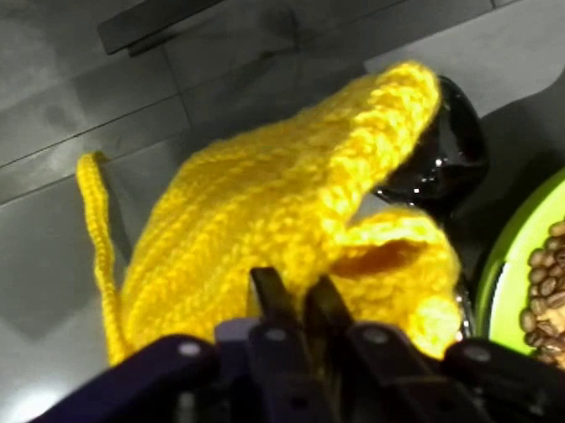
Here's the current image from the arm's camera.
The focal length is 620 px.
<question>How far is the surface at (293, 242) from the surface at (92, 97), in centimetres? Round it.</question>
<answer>126 centimetres</answer>
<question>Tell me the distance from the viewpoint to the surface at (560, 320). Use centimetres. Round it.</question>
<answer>34 centimetres</answer>
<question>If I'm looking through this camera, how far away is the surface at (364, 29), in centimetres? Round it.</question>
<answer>129 centimetres</answer>
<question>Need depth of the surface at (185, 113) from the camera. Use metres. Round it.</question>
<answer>1.32 metres</answer>
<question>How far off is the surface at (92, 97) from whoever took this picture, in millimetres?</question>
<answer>1324 millimetres</answer>
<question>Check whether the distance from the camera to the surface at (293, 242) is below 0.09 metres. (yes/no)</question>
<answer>no</answer>
